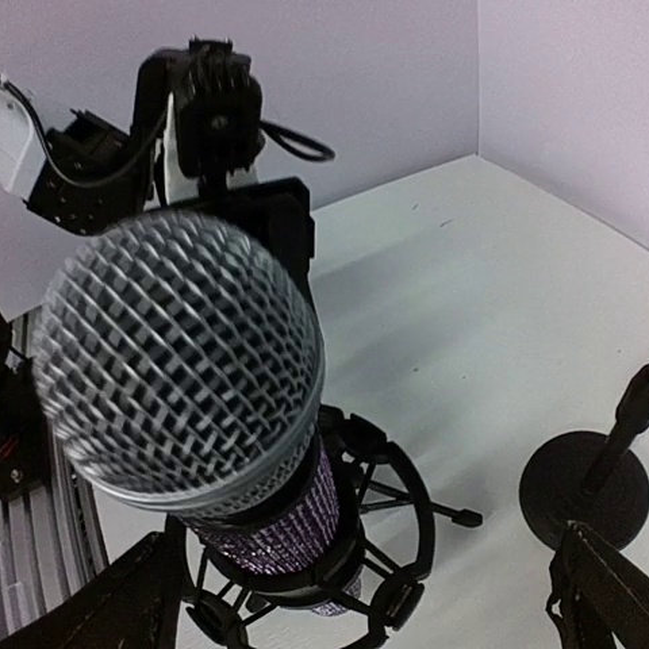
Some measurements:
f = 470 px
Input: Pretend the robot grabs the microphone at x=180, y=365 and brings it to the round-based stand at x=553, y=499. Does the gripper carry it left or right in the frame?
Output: Right
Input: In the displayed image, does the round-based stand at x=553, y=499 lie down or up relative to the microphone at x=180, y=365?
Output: Down
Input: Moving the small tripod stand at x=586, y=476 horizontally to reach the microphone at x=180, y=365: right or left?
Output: Left
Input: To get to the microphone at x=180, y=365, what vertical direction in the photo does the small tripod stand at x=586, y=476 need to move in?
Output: Up
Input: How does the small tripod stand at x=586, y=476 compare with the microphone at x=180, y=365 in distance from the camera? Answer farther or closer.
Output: Farther
